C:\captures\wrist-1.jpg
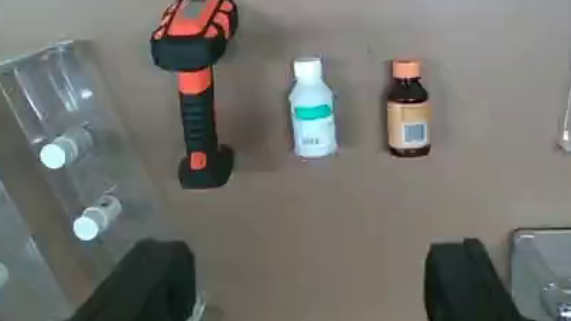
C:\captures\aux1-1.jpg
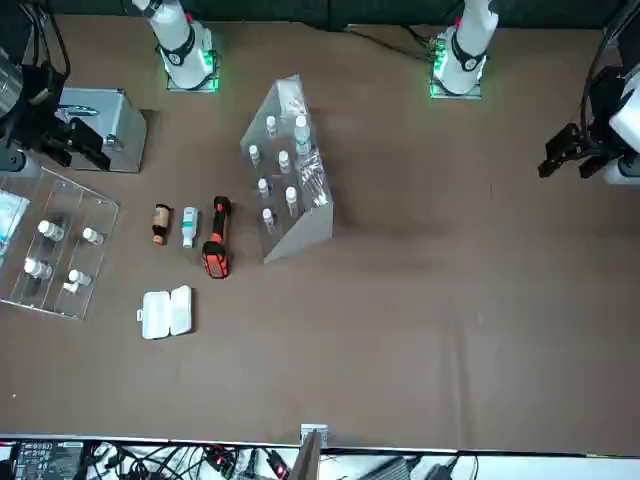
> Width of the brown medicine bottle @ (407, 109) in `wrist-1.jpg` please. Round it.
5 cm
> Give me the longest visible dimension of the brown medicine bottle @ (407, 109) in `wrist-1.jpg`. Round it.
10 cm
